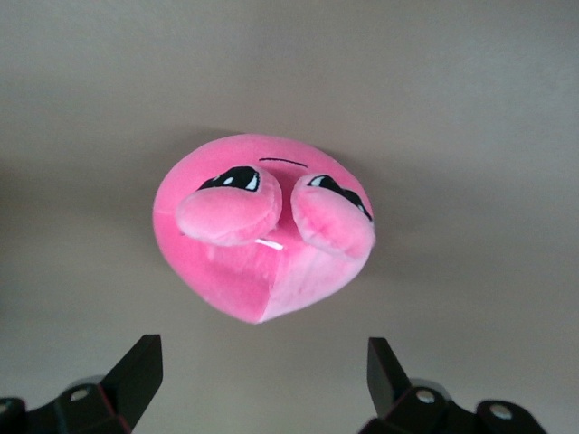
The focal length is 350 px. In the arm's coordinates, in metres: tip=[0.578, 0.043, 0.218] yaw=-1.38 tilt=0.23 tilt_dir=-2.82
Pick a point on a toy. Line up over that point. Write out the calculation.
Toy: at (264, 225)
Going straight down, the gripper lands at: (270, 270)
Gap right in the picture ≈ -0.001 m
Gap up in the picture ≈ 0.046 m
Picture right, in the arm's axes = (cos(yaw), sin(yaw)) = (cos(-1.38), sin(-1.38)) = (0.190, -0.982)
Picture up, in the arm's axes = (-sin(yaw), cos(yaw)) = (0.982, 0.190)
Move = gap right × picture right + gap up × picture up = -0.001 × (0.190, -0.982) + 0.046 × (0.982, 0.190) = (0.045, 0.010) m
Goal = tip + move = (0.578, 0.043) + (0.045, 0.010) = (0.623, 0.053) m
Distance to move = √(0.045² + 0.010²) = 0.046 m
Lined up to begin with (within 0.02 m)? 0.046 ≥ 0.02, so no
